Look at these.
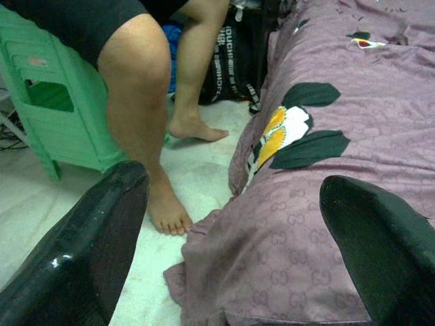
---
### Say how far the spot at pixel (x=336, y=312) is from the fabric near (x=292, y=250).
Approx. 5.3 cm

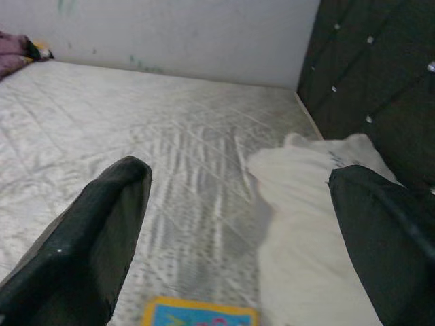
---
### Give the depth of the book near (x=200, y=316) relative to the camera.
Approx. 46.7 cm

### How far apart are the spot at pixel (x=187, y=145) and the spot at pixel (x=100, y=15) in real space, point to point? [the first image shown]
Approx. 64.5 cm

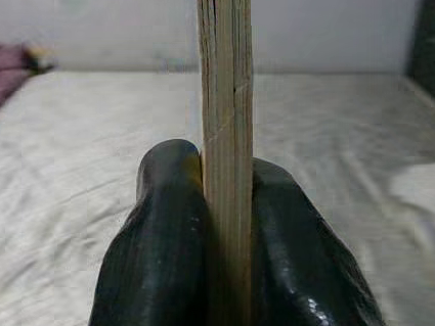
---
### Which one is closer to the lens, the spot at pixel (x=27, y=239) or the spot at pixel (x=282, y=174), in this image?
The spot at pixel (x=282, y=174)

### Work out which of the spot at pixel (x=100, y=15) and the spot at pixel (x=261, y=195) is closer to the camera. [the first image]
The spot at pixel (x=261, y=195)

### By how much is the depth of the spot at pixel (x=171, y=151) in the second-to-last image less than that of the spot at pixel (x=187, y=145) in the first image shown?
19.9 cm

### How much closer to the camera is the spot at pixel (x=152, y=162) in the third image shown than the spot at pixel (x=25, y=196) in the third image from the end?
81.6 cm

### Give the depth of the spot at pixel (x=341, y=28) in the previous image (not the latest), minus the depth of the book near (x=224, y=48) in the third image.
88.4 cm

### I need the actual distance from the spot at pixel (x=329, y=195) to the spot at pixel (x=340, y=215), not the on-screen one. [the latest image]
Approx. 5.8 cm

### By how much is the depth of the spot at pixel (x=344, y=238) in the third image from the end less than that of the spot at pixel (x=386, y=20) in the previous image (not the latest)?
62.4 cm

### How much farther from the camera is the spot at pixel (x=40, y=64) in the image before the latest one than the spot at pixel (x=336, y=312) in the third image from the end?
115.5 cm

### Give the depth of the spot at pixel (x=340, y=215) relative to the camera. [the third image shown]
Approx. 80.1 cm

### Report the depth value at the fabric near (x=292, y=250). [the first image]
Approx. 23.2 cm

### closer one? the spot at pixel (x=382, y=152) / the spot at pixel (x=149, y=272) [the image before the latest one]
The spot at pixel (x=149, y=272)

